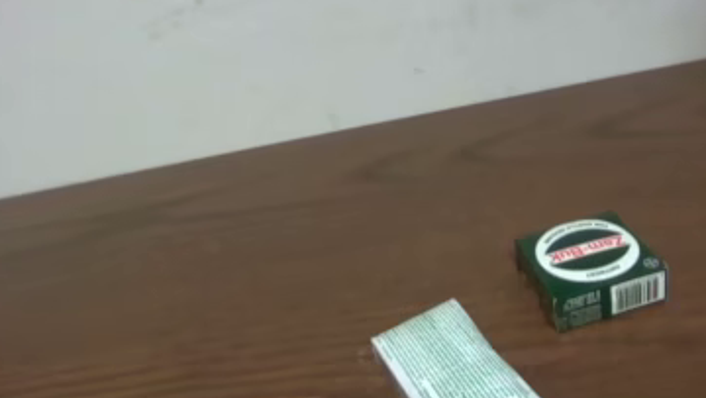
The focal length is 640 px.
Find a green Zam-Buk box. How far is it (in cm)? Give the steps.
Position in the image: (597, 273)
Endpoints: (536, 285), (651, 250)
Size in the image = √((651 - 536)² + (285 - 250)²) = 120 px
Actual size ≈ 6.4 cm
Distance = focal length × actual size / size in the image = 640 × 6.4 / 120 = 34.1 cm
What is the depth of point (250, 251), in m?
0.47
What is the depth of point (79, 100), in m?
0.59
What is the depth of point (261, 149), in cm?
61.9
